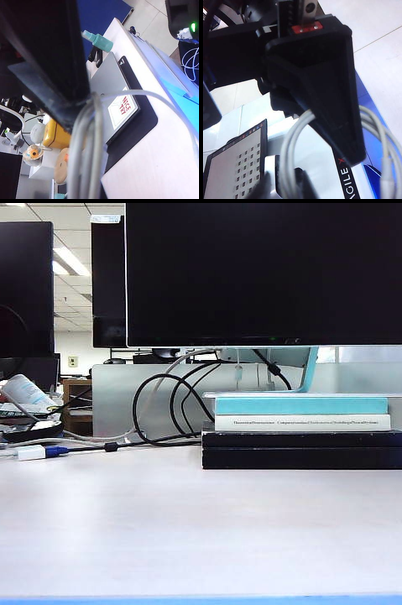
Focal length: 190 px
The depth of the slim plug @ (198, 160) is 304 mm.
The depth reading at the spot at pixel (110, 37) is 779 mm.
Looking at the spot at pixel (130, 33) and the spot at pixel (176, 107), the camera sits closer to the spot at pixel (176, 107).
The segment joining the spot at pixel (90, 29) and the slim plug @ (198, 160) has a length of 2150 mm.
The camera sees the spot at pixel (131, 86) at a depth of 523 mm.
